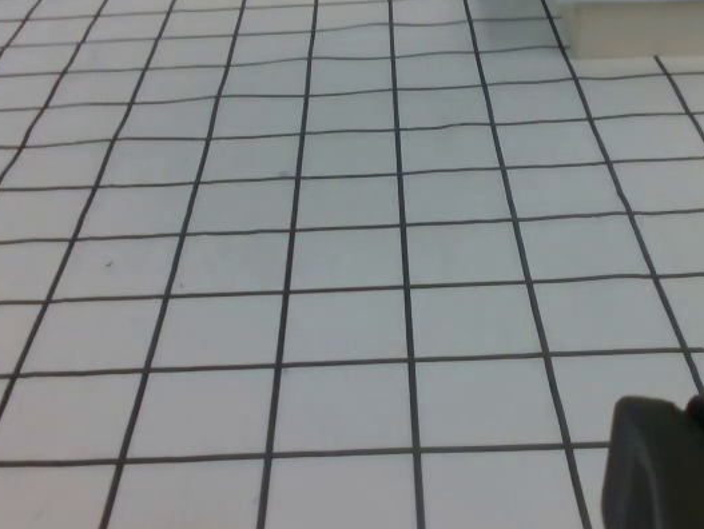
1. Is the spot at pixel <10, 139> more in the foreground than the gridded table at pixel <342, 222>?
nope
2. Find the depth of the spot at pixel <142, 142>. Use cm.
approx. 46.7 centimetres
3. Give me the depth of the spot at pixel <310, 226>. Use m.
approx. 0.390 metres
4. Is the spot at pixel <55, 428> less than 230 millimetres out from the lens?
nope
